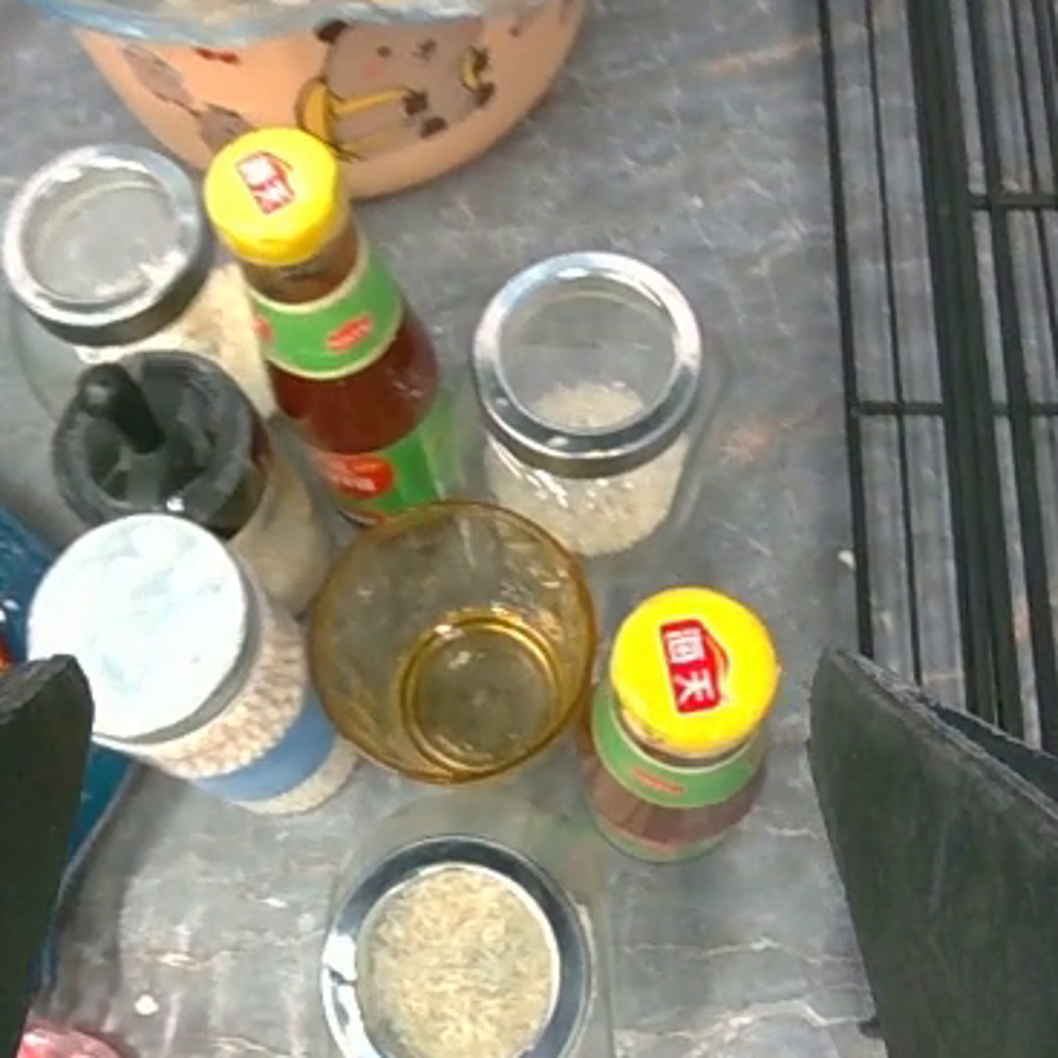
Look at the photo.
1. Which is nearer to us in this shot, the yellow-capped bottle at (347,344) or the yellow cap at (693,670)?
In the comparison between the yellow-capped bottle at (347,344) and the yellow cap at (693,670), the closer to the camera is the yellow cap.
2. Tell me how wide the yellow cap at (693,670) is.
A grasp on the yellow cap at (693,670) requires a jaw opening of about 33 mm.
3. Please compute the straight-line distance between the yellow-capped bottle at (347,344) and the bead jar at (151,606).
A straight line from the yellow-capped bottle at (347,344) to the bead jar at (151,606) would be 88 mm long.
